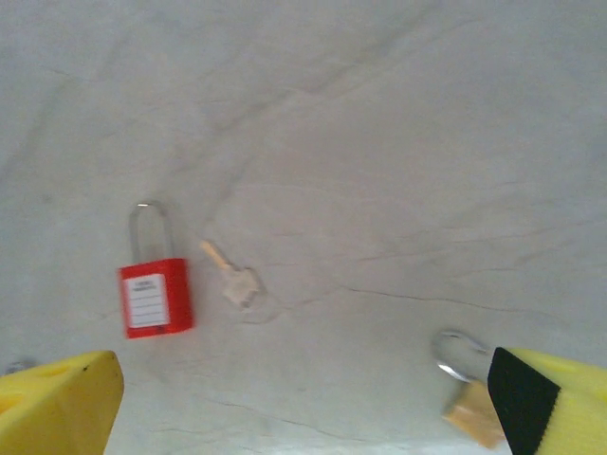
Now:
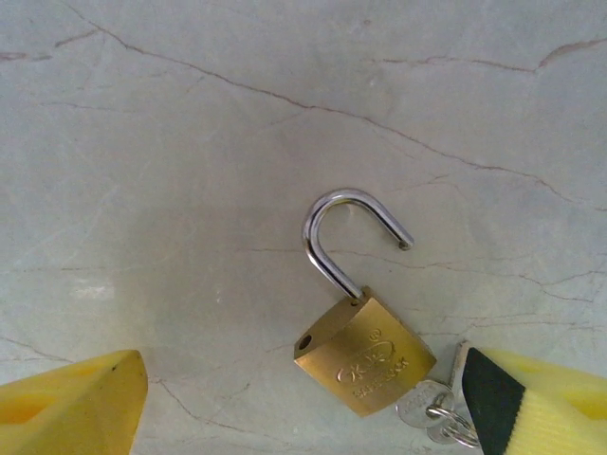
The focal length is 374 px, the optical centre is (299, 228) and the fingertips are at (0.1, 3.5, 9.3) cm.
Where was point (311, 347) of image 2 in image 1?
[451, 409]
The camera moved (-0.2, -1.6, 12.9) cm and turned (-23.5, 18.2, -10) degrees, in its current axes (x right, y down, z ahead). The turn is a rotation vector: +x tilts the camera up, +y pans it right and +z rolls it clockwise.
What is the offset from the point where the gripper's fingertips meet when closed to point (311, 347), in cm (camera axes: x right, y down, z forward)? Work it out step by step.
Match in image 1: (451, 409)
Lens distortion: small
Without the rotation = (451, 409) rotated by (23.5, -18.2, 10) degrees = (300, 248)
Disparity in y = 248 - 347 = -99 px
Pixels from centre = 248 - 228 = 20 px
Depth = (focal length * move down - pixels from centre * move ahead) / disparity = (374 * (-1.6) - 20 * 12.9) / (-99) = (-598.4 - 258) / (-99) = -856.4 / (-99) = 8.7 cm
Right of the camera = (x - centre x) * depth / focal length = (311 - 299) * 8.7 / 374 = 0.3 cm
Down from the camera = (y - centre y) * depth / focal length = (347 - 228) * 8.7 / 374 = 2.8 cm
Offset = (right, down, depth) - fingertips = (0.3, 2.8, 8.7) - (0.1, 3.5, 9.3) = (0.2, -0.7, -0.6) cm
Between the fingers? yes
